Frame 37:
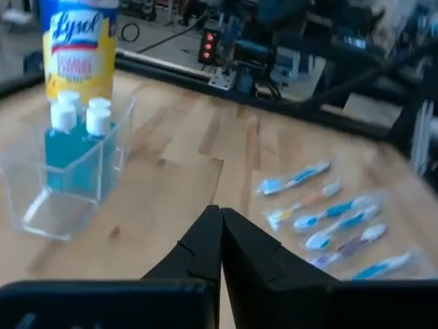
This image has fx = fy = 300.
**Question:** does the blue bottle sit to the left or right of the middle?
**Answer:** left

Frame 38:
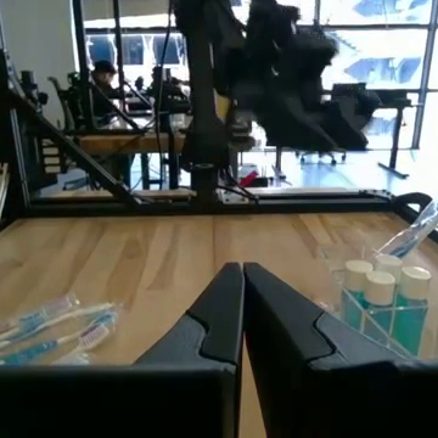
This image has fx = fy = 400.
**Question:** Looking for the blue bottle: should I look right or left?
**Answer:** right

